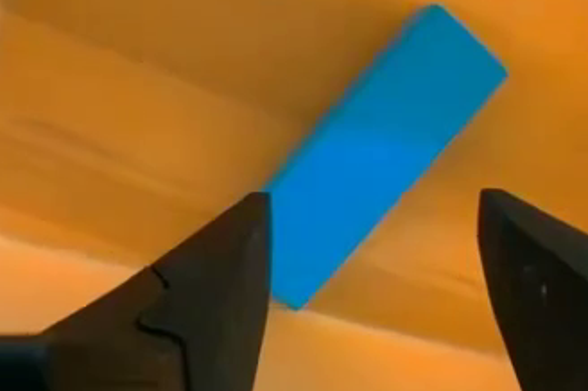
Is the target, the orange tray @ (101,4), left or right of where the fingers are?
left
Advance the TCP 3 in along its approach direction: would it remain short of the orange tray? (yes/no)
no
How far is the blue block from where the fingertips are? Answer in inches.
1.2
